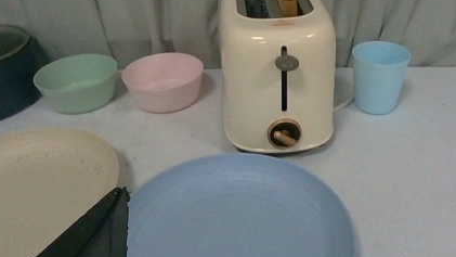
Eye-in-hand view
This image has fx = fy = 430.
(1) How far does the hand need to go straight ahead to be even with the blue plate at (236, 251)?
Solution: 0.195 metres
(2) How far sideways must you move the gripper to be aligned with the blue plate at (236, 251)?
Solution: 0.022 metres to the left
